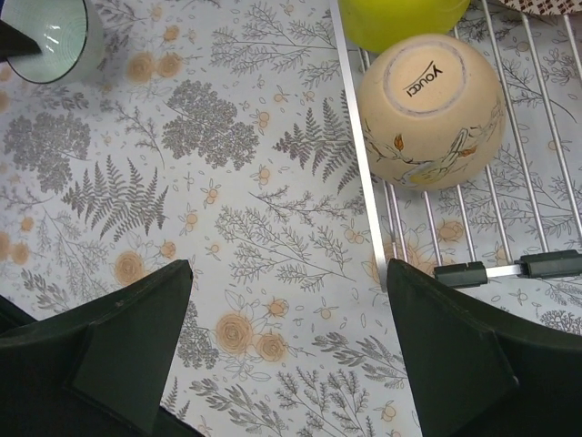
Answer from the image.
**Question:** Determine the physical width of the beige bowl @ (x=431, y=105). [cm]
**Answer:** Roughly 9.2 cm.

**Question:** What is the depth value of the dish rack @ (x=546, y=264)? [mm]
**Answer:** Roughly 209 mm.

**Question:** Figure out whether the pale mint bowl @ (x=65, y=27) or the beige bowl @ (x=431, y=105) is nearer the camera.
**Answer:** The beige bowl.

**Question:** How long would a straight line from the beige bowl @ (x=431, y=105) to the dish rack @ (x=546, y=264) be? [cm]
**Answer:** Roughly 11.7 cm.

